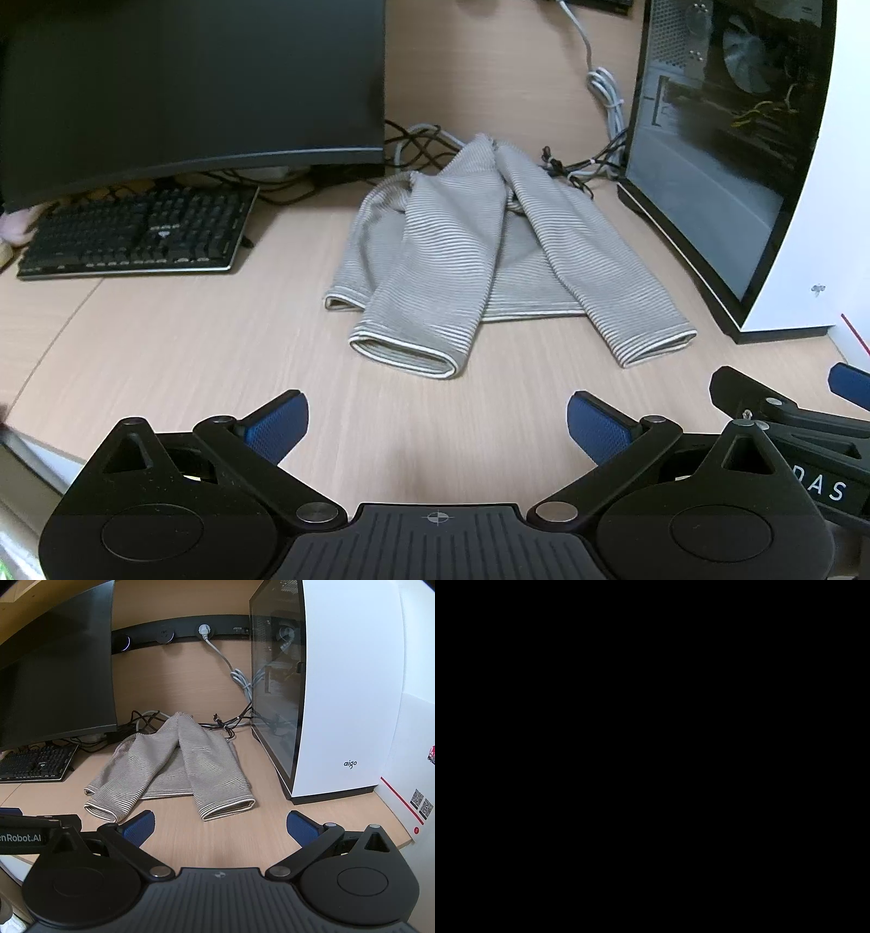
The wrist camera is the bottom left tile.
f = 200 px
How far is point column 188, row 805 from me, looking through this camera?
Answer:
~353 millimeters
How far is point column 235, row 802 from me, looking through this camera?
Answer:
~324 millimeters
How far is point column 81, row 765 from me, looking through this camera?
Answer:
~492 millimeters
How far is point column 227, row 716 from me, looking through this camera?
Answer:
~670 millimeters
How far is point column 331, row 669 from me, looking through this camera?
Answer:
~229 millimeters
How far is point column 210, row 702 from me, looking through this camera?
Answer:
~646 millimeters
